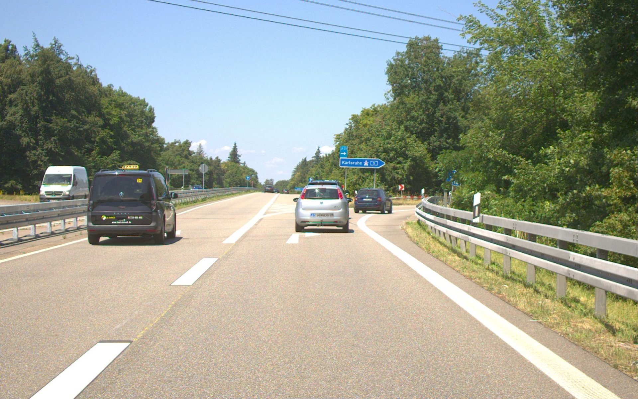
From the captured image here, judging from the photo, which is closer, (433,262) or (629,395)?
(629,395)

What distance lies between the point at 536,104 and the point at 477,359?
77.9 feet

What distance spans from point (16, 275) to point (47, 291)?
9.17ft

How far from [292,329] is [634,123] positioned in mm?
14575

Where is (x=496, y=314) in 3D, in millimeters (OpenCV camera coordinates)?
(2076, 1369, 13167)

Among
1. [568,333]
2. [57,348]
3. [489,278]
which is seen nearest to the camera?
[57,348]

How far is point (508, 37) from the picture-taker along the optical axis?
33431mm

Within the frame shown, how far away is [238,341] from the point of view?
35.6ft

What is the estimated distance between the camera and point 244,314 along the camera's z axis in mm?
13060

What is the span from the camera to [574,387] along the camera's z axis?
8.54 m

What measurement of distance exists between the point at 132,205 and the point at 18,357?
15.6m

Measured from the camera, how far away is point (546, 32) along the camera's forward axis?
33.0 metres

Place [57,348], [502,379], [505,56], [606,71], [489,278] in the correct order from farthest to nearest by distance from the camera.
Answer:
[505,56]
[606,71]
[489,278]
[57,348]
[502,379]

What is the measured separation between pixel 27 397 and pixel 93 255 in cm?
1561

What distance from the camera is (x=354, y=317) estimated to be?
1293 cm

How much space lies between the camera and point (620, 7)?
21615mm

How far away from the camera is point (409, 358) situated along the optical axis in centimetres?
991

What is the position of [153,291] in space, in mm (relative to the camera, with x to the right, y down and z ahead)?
(-2279, 1324, 15875)

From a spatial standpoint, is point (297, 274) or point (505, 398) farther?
point (297, 274)

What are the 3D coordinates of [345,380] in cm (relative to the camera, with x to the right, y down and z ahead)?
(22, 143, 882)

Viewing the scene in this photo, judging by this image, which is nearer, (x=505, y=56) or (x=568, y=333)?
(x=568, y=333)

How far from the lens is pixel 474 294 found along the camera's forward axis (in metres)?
15.6

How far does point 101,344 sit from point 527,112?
86.1ft
